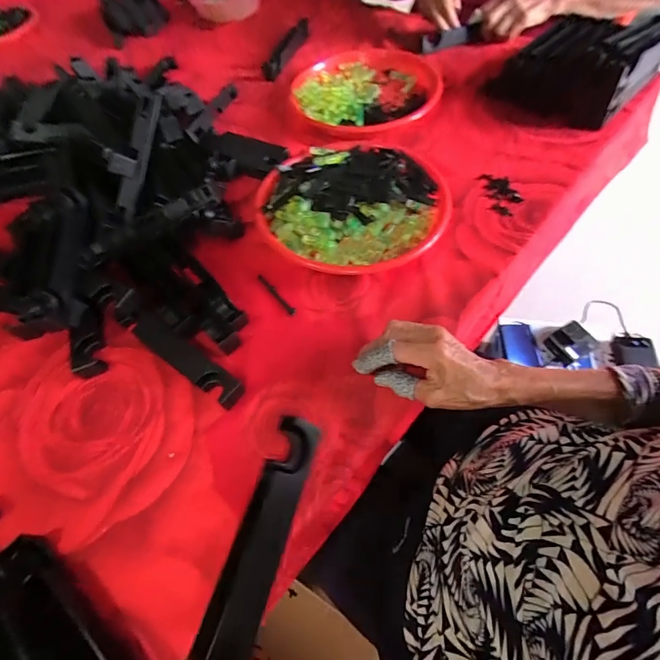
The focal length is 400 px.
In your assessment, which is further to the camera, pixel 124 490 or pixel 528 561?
pixel 124 490

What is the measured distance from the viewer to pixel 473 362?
374mm

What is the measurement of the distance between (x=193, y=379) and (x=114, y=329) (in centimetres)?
13.4

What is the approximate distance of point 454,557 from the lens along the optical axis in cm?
35.9

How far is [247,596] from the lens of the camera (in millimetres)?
266

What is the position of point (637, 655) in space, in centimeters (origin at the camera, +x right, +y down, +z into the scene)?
(16.0, 16.9, 20.5)

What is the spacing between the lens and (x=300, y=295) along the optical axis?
476mm

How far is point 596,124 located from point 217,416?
27.76 inches

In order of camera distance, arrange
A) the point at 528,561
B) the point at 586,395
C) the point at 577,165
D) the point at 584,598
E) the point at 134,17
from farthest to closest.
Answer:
the point at 134,17, the point at 577,165, the point at 586,395, the point at 528,561, the point at 584,598

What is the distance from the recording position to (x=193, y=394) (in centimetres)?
42.8

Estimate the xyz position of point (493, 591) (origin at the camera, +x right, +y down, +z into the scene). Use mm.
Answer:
(128, 205, 310)

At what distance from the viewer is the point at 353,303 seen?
473 mm

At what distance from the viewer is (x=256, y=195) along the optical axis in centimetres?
56.7

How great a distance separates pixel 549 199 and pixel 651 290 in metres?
0.76

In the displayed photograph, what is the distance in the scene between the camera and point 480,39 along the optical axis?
0.90 meters

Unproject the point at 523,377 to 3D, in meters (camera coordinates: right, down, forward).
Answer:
(0.190, 0.046, 0.389)

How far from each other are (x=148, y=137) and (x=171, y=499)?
0.46 meters

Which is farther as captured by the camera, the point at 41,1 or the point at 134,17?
the point at 41,1

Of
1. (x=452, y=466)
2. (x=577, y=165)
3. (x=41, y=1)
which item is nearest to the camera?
(x=452, y=466)

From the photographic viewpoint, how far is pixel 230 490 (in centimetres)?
37.5

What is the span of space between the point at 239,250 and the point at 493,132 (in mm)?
453

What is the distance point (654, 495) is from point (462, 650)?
209mm

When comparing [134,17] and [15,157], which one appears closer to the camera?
[15,157]
